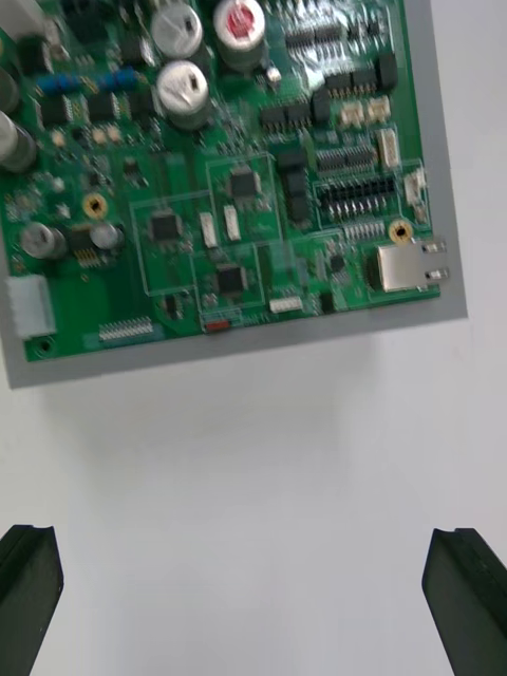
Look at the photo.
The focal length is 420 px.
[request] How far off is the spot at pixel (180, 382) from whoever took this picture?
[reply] 0.319 metres
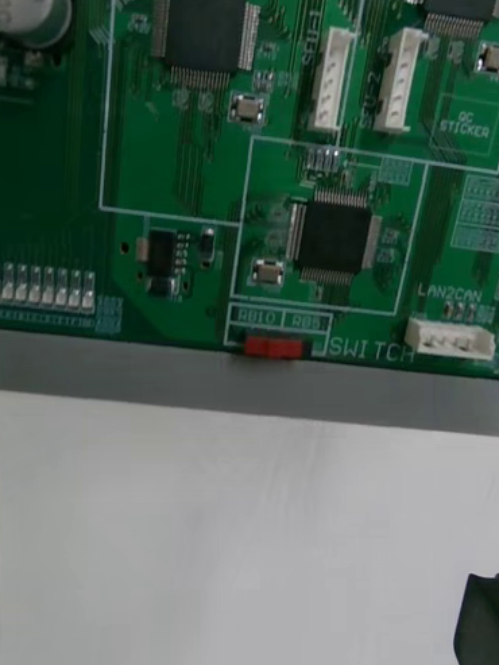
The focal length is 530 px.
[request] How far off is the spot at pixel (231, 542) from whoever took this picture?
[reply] 0.262 metres
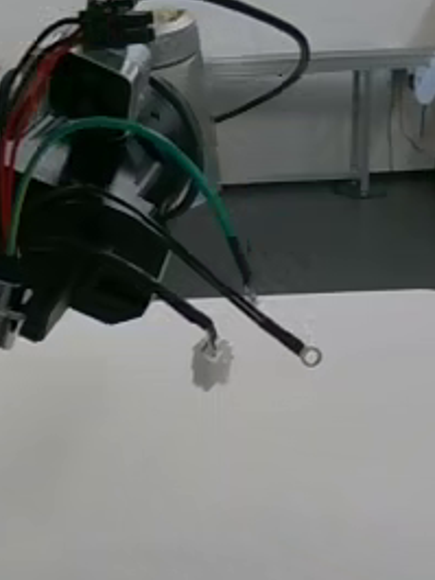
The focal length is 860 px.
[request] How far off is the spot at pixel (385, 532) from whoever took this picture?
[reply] 0.693 metres
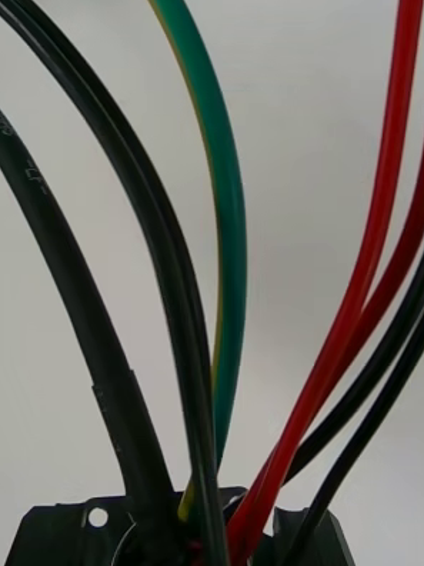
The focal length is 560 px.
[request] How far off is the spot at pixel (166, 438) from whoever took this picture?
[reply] 0.319 metres
